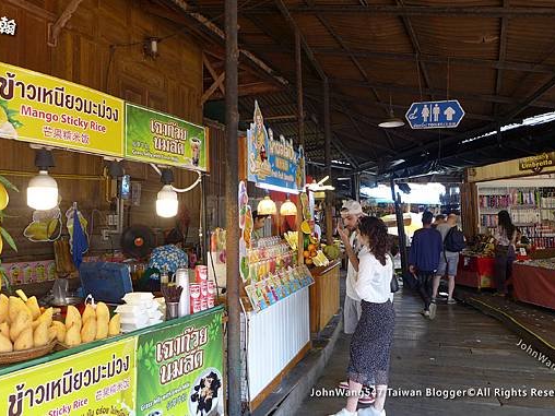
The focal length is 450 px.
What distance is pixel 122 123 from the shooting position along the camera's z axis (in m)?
2.92

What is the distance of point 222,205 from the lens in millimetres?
10965

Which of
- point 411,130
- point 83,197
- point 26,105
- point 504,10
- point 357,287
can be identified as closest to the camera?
point 26,105

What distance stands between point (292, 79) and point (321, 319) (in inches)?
239

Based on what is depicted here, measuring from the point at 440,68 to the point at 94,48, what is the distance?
18.2 ft

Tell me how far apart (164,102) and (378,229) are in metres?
5.72

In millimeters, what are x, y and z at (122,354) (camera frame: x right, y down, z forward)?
(-918, 869, 2656)

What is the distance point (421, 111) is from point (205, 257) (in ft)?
15.4

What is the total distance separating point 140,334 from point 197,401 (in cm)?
86

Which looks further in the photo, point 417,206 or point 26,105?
point 417,206

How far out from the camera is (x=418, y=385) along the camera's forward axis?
16.9ft

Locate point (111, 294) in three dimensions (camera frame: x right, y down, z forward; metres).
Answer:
(-1.64, 0.86, 4.43)

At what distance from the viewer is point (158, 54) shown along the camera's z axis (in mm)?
8274

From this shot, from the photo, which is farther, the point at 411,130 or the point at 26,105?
the point at 411,130

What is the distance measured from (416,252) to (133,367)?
690cm

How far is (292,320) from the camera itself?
5.09 meters

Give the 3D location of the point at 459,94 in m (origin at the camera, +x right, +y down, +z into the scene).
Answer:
(3.49, -2.18, 8.74)

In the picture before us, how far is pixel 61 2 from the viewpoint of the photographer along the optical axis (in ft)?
20.3

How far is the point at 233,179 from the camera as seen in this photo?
3852mm

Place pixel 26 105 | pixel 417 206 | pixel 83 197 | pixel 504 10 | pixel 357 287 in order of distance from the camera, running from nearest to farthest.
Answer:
pixel 26 105 < pixel 357 287 < pixel 504 10 < pixel 83 197 < pixel 417 206

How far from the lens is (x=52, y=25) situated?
601 centimetres

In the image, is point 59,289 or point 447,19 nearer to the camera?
point 59,289

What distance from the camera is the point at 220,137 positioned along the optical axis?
10995 mm
